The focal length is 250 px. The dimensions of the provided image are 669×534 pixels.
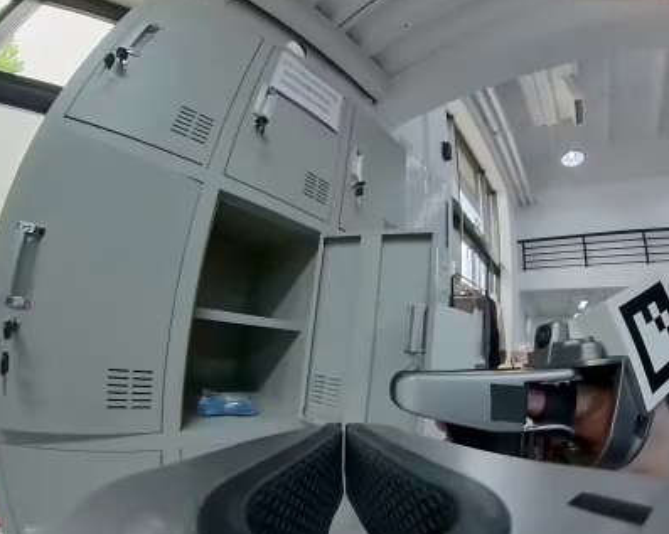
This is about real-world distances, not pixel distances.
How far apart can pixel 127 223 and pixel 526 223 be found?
7.493 m

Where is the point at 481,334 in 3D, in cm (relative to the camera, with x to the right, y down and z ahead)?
(135.4, 59.4, 209.6)

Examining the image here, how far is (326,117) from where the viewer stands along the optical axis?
2.092 feet

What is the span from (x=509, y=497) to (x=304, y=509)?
6.3cm

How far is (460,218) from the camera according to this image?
3224 millimetres

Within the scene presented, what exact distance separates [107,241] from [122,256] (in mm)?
31

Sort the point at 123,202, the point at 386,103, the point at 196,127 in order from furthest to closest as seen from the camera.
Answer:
the point at 386,103 → the point at 196,127 → the point at 123,202

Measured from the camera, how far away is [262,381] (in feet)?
2.164

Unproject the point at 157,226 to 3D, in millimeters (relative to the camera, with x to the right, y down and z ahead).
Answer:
(-270, -68, 348)

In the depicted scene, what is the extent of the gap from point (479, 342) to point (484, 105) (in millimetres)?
4116

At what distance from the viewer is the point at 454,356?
848mm

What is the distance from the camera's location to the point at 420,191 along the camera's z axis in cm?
105.9

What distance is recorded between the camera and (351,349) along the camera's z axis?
48.3cm

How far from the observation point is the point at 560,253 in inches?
195.51

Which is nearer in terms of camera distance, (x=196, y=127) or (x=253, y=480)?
(x=253, y=480)

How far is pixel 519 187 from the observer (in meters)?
5.461

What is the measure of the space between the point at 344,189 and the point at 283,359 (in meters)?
0.465

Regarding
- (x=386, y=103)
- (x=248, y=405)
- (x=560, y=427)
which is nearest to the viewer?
(x=560, y=427)

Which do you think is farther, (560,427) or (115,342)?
(115,342)

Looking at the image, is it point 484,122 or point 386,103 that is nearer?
point 386,103

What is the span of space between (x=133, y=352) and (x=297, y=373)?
1.173 ft

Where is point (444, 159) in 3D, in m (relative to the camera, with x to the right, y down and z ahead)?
(1.093, -1.110, 2.409)

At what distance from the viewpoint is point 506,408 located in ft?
0.339
